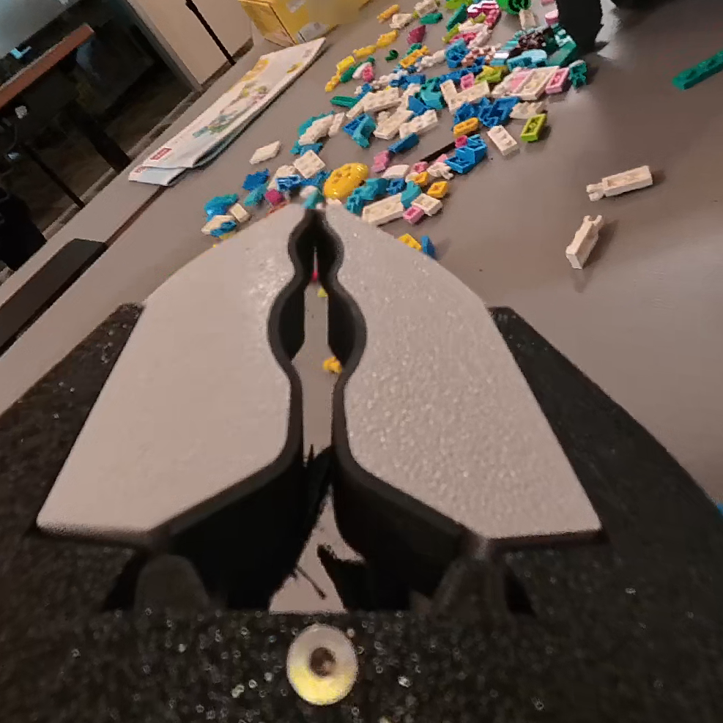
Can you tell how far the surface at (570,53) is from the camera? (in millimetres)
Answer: 299
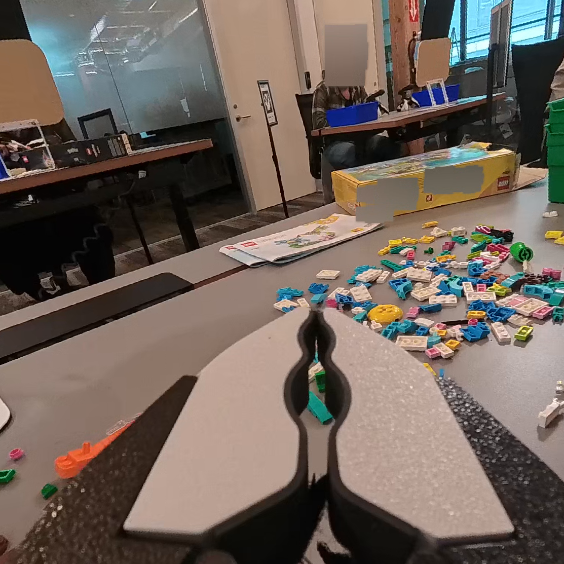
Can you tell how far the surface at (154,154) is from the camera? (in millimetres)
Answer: 1739
